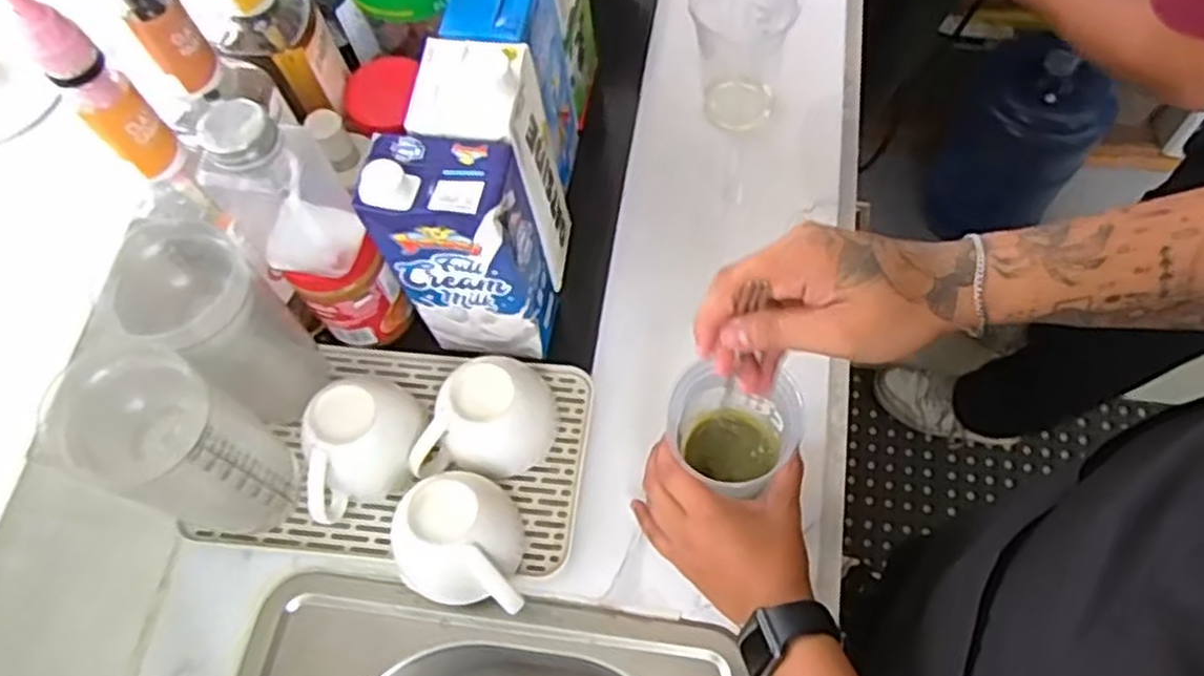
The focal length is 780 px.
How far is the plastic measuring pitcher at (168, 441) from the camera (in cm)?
53.3
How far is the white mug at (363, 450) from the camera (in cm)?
59.8
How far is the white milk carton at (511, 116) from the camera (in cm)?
59.5
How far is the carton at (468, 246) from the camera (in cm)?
57.1
